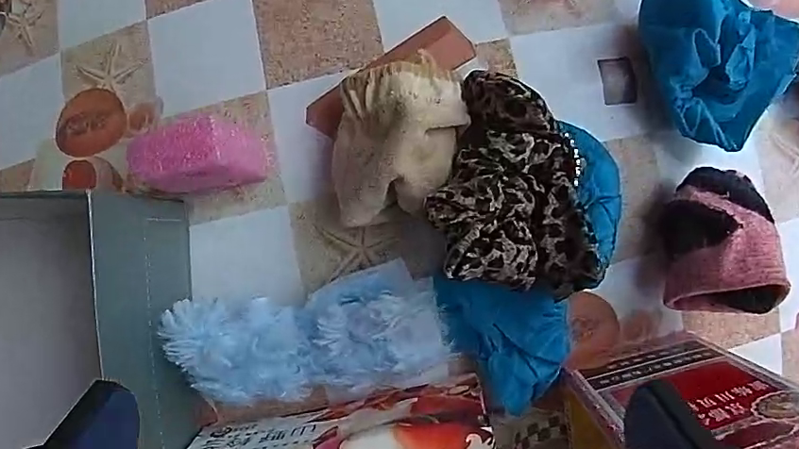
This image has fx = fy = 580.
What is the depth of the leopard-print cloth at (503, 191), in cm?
25.4
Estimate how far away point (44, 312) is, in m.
0.316
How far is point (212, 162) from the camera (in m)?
0.238
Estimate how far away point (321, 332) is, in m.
0.250
